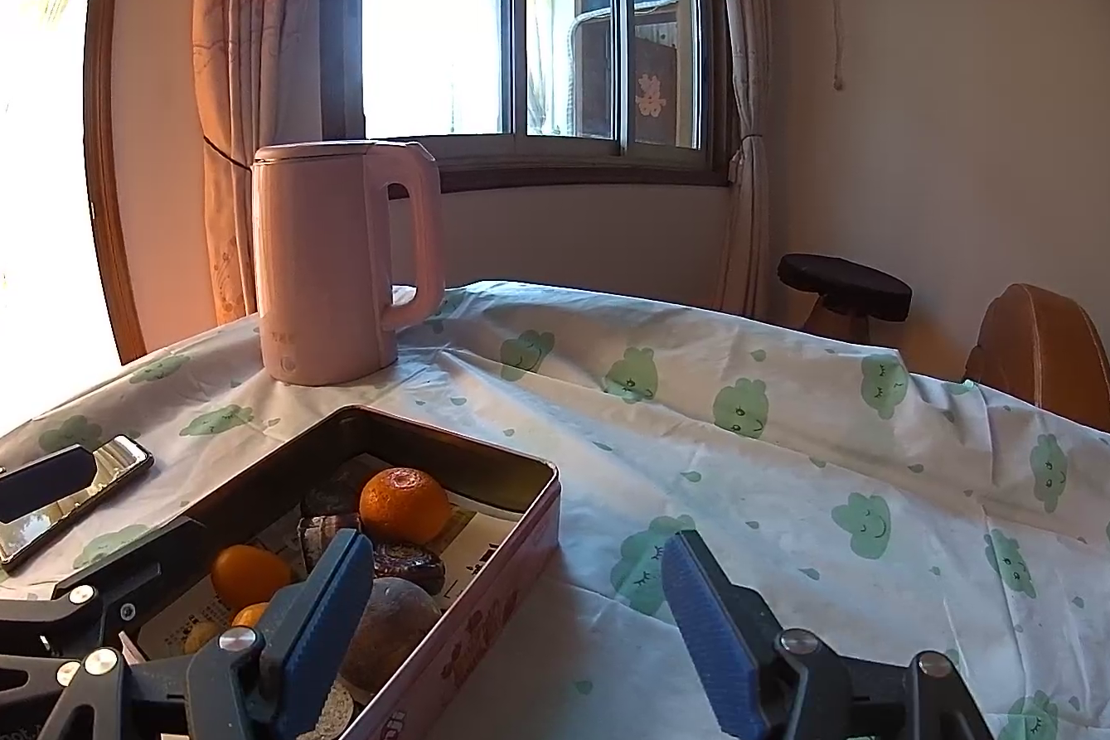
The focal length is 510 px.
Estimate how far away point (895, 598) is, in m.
0.203
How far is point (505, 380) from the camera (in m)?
0.418
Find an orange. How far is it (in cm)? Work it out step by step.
Pixel: (405, 506)
Edge pixels: (360, 501), (451, 509)
Span in pixels = √((451 - 360)² + (509 - 501)²) = 91 px
Physical span ≈ 4.8 cm
Depth = focal length × physical span / span in pixels = 510 × 4.8 / 91 = 26.9 cm
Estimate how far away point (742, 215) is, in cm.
201.5
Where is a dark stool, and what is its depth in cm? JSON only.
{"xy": [856, 293], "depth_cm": 155.4}
